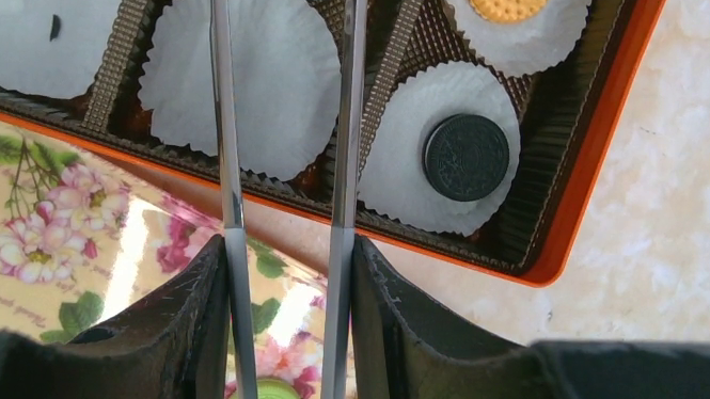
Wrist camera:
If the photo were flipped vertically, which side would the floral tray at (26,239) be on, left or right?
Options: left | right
left
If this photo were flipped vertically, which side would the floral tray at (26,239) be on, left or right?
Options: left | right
left
